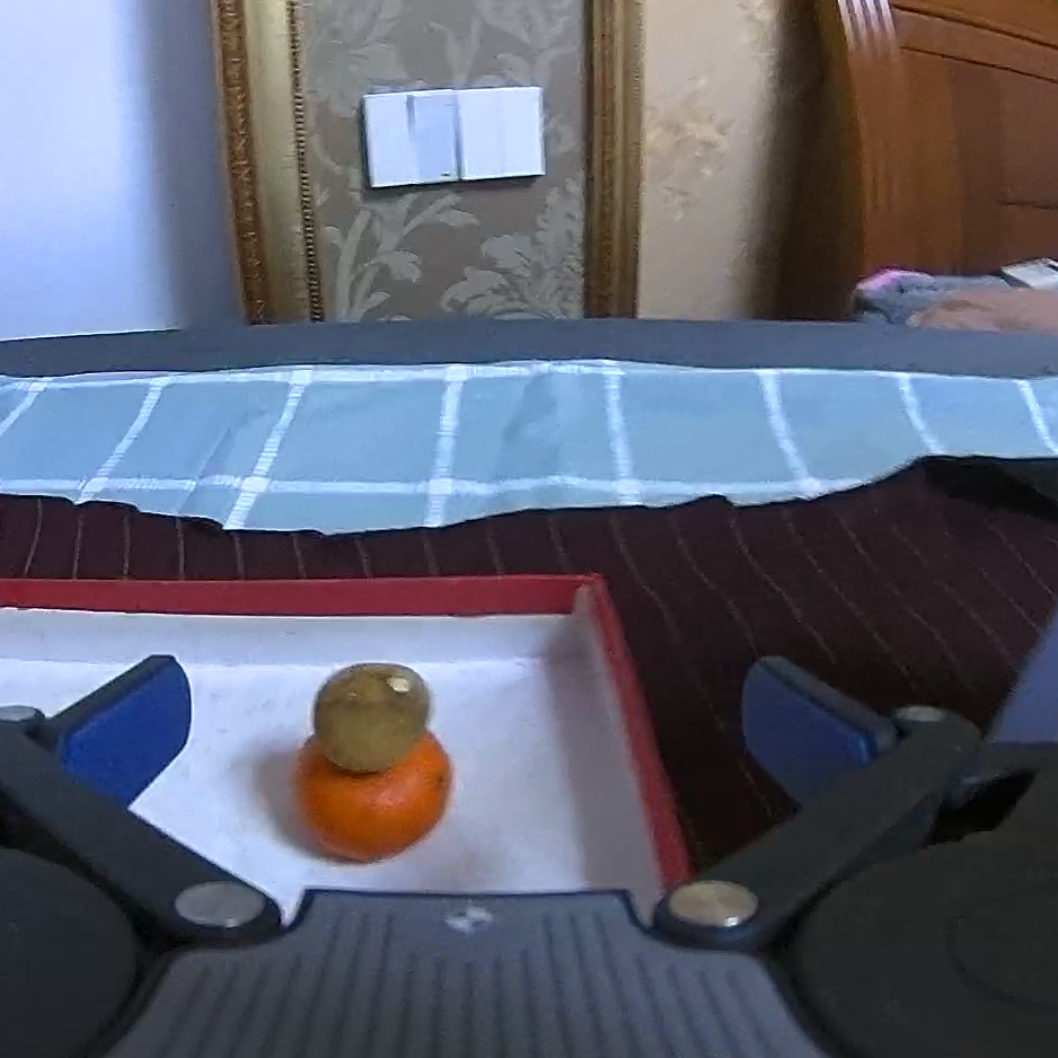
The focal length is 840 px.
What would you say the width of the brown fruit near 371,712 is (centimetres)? 2.9 cm
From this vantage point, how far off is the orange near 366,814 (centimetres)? 20.6 cm
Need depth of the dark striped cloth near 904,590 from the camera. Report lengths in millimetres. 308 mm
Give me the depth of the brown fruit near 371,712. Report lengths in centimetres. 19.9 cm
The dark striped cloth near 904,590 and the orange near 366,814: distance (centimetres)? 23.3 cm
